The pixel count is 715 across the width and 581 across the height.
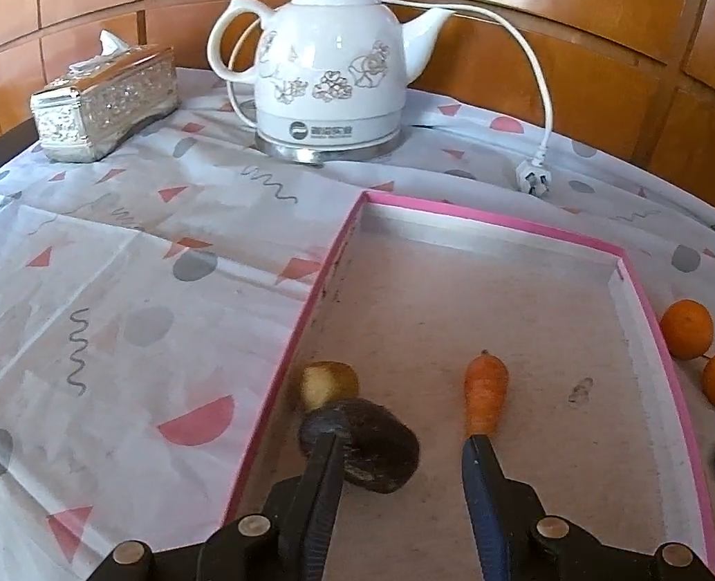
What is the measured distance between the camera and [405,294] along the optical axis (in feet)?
0.80

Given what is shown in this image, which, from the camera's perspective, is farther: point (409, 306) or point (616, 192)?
point (616, 192)

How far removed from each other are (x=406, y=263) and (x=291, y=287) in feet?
0.24

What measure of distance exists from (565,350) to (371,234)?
0.475 ft

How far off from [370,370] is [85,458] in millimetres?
146

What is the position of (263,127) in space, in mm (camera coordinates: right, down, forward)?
(-93, -159, 387)

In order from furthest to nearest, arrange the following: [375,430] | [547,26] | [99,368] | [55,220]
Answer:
[547,26] → [55,220] → [99,368] → [375,430]

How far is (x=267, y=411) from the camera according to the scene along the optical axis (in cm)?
15.2

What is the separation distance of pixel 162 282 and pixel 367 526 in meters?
0.19

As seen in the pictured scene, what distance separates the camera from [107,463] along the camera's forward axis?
0.511 feet

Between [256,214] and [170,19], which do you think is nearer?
[256,214]

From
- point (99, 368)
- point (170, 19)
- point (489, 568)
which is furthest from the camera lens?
point (170, 19)

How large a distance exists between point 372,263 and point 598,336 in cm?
14.7

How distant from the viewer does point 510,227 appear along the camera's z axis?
10.54 inches

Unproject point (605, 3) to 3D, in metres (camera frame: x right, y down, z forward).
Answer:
(0.253, -0.322, 0.324)

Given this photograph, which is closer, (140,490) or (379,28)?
(140,490)

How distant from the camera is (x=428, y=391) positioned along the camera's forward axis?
0.19 meters

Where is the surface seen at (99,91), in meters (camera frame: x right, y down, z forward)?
(-0.288, -0.224, 0.369)

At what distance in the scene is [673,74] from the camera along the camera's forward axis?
1.101 ft

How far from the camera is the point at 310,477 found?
0.299 ft

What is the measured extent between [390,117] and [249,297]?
0.782 ft

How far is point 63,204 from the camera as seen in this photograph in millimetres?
331

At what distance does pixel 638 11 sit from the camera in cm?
31.1
